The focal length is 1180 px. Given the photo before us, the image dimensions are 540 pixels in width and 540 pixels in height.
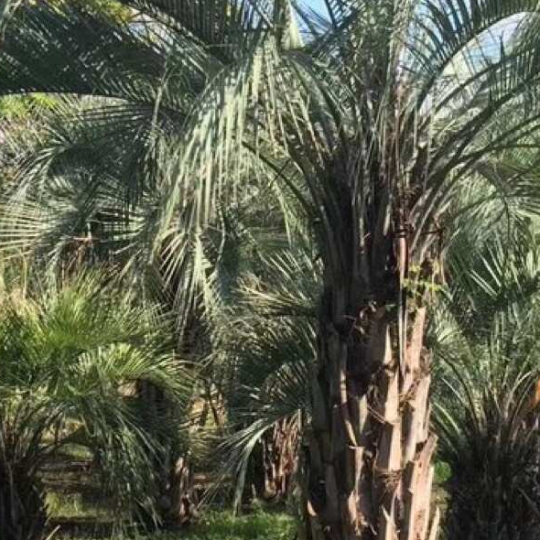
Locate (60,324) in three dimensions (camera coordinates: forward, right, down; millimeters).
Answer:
(8759, -1522, 393)

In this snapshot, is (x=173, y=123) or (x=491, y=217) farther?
(x=491, y=217)

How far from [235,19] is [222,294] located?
17.4ft

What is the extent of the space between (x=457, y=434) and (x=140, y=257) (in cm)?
270

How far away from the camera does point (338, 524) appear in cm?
502

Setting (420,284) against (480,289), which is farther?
(480,289)

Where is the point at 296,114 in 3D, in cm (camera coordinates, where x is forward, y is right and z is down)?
(484, 11, -64)

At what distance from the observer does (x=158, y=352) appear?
32.5 feet

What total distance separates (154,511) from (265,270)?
2877mm

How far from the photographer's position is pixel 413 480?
5064 mm

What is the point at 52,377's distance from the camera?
29.1 ft

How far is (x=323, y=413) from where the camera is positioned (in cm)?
517

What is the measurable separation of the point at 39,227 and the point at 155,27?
14.1 ft

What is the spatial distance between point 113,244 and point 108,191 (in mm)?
3210

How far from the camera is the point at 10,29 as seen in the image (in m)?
5.23

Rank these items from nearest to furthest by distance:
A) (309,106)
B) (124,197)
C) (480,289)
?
(309,106) → (124,197) → (480,289)

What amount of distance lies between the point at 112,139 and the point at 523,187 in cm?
209

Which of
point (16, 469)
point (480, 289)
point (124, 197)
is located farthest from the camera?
point (16, 469)

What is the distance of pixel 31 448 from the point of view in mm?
9698

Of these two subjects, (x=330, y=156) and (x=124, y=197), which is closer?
(x=330, y=156)

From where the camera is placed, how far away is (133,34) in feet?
17.3

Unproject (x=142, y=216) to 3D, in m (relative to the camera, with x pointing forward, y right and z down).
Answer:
(8.45, -0.90, -0.38)

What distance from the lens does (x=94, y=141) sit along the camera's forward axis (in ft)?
19.8
